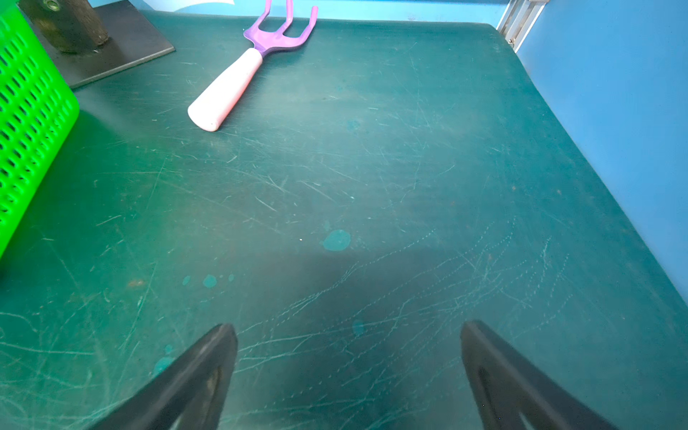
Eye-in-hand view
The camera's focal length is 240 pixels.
**Quick one: fingertip distance to the purple fork at (x=209, y=109), in mm? Format: JSON**
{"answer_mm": 212}

